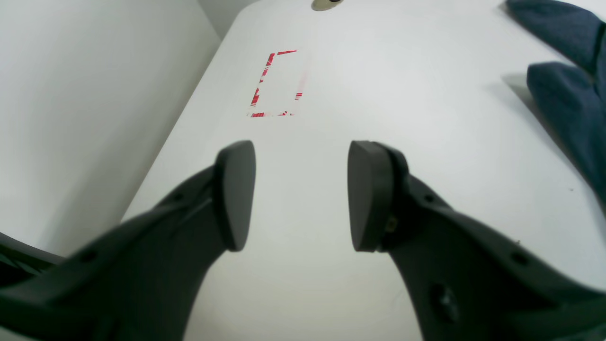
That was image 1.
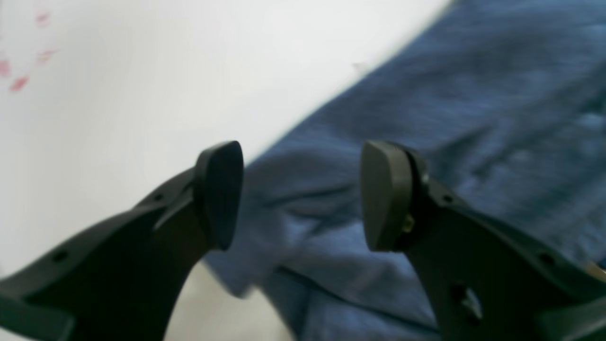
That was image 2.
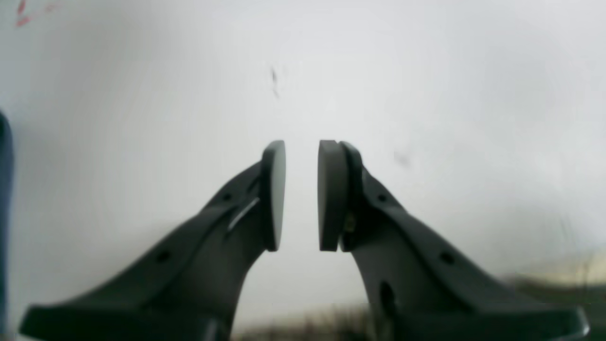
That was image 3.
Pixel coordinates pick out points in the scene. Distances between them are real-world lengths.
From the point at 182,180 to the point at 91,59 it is 16 cm.
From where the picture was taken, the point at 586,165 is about 17 cm away.
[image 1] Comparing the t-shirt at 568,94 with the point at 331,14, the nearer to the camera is the t-shirt at 568,94.
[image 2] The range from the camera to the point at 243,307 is 22 cm.
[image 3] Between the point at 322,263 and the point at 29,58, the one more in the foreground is the point at 322,263.
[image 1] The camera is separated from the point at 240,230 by 10 cm.
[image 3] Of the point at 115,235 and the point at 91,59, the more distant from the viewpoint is the point at 91,59.
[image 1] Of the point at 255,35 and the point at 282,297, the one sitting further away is the point at 255,35.
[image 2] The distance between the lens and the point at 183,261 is 8 cm.
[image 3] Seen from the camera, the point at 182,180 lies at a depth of 19 cm.
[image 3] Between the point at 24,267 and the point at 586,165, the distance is 42 cm.
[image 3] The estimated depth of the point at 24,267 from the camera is 19 cm.
